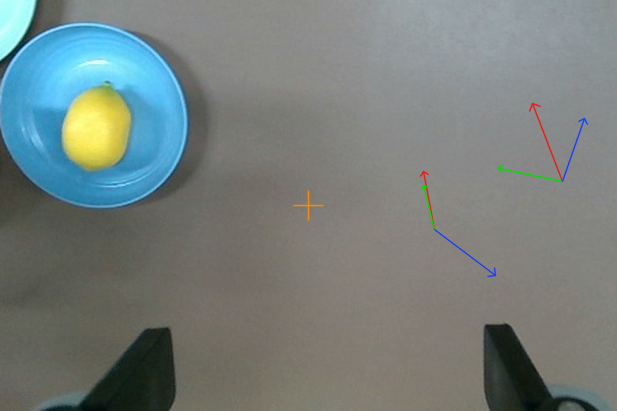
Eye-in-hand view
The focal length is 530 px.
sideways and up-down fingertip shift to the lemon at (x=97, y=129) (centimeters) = left 25.0; up 2.9
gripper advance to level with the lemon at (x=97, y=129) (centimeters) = 36.5
